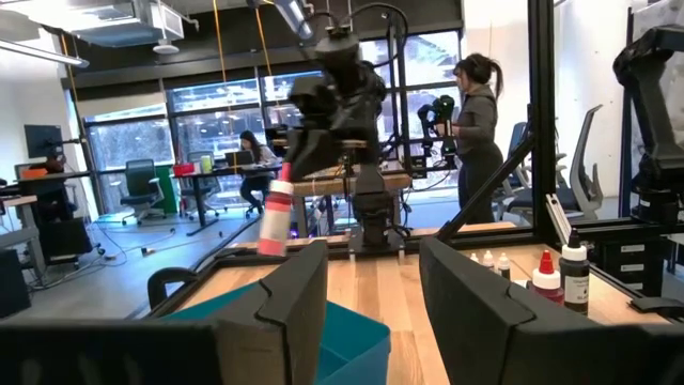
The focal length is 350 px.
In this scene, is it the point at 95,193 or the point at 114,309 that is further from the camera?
the point at 95,193

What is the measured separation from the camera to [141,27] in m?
3.89

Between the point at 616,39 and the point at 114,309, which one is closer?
the point at 114,309

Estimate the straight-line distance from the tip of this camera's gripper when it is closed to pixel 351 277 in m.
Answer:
0.58

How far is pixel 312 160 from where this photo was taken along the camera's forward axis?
45.8 centimetres

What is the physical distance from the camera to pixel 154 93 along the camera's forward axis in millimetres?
4590

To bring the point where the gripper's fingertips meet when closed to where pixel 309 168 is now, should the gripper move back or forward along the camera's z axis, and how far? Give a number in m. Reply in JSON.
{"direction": "forward", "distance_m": 0.348}

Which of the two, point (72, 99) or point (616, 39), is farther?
point (72, 99)

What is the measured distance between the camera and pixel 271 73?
4491 millimetres

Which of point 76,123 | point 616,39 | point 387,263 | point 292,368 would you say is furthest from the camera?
point 76,123

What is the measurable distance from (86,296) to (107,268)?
69.6 centimetres

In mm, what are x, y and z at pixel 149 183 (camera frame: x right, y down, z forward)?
(-2616, -165, 4620)

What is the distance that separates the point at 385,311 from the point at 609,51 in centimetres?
344.1

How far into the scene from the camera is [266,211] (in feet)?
1.42

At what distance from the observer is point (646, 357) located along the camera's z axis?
36 mm

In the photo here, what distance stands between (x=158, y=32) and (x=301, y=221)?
3366mm

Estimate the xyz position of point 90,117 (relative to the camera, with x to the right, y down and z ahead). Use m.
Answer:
(-3.424, -1.060, 4.624)

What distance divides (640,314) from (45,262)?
179.30 inches

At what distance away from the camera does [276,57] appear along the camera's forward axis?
442.4 cm

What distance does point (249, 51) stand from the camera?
14.606 ft

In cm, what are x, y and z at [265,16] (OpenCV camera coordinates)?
(-98.5, -224.7, 432.1)

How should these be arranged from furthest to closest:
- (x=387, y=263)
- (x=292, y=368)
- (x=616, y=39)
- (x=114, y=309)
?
1. (x=616, y=39)
2. (x=114, y=309)
3. (x=387, y=263)
4. (x=292, y=368)

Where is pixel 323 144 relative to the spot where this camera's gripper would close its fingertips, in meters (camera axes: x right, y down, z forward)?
(-0.038, -0.087, 0.353)

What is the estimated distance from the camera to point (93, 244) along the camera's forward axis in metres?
3.99

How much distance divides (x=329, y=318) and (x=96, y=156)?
5.51m

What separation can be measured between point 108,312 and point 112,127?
3151 mm

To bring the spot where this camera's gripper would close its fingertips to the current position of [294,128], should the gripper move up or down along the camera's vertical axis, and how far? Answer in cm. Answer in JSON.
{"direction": "up", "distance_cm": 11.4}
